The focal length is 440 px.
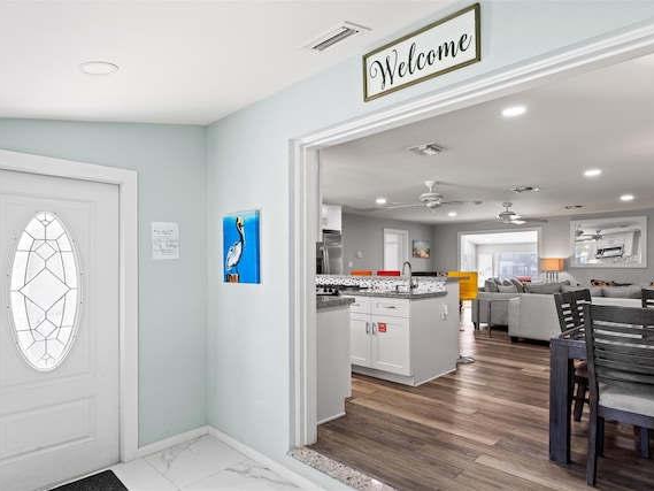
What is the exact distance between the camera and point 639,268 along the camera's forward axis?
933cm

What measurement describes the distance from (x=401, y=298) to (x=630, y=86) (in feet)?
8.18

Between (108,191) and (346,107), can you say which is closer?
(346,107)

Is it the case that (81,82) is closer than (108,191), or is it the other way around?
(81,82)

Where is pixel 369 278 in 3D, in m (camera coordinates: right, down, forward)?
(0.57, 0.45, 5.86)

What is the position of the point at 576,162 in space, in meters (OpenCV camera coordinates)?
(2.80, -0.93, 4.91)

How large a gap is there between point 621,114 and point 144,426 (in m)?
4.19

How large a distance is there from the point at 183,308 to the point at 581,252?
974 cm

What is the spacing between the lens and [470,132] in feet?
12.4

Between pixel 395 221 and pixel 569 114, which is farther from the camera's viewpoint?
pixel 395 221

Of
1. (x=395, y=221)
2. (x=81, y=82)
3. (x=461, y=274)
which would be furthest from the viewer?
(x=395, y=221)

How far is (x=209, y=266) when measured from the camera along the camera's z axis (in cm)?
343

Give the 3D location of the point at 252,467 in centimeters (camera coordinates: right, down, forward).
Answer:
(-49, 146, 289)

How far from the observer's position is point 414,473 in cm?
255

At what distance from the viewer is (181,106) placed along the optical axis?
2842mm

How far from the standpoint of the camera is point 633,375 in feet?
7.51

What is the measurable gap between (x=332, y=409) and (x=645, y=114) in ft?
10.9

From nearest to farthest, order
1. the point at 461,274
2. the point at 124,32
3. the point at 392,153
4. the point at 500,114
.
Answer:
the point at 124,32
the point at 500,114
the point at 392,153
the point at 461,274

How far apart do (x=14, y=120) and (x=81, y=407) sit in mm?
1818

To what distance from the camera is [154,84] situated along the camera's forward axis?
237 centimetres

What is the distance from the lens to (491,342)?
21.9 ft

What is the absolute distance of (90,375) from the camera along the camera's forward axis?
289 centimetres

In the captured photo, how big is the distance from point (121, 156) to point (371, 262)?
8139 millimetres
